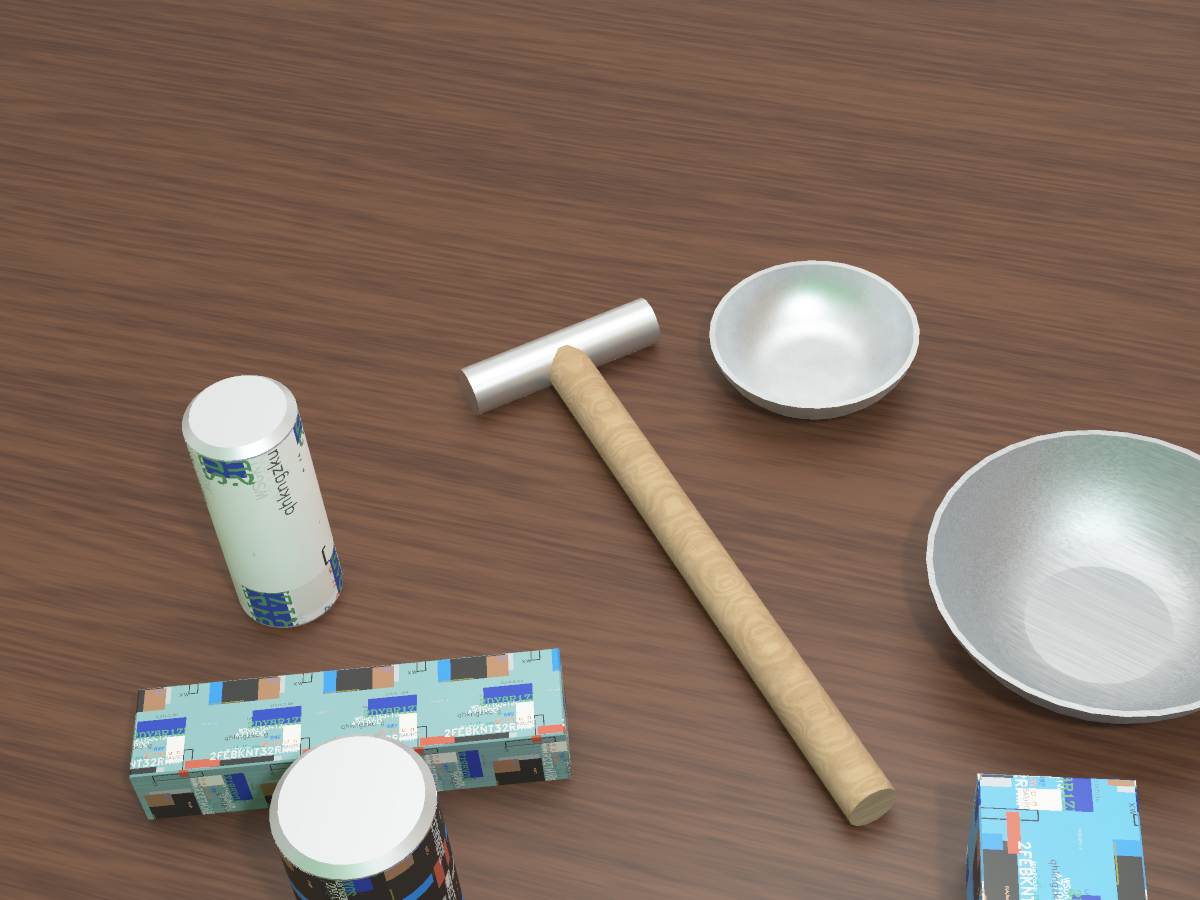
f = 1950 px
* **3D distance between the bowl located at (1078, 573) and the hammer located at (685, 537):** 19 centimeters.
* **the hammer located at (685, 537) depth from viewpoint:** 96 centimeters.
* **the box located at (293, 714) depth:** 89 centimeters.
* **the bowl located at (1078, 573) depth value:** 96 centimeters.
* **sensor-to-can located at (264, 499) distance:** 90 centimeters.
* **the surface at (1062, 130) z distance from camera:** 119 centimeters.
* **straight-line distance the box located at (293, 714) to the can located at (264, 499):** 10 centimeters.
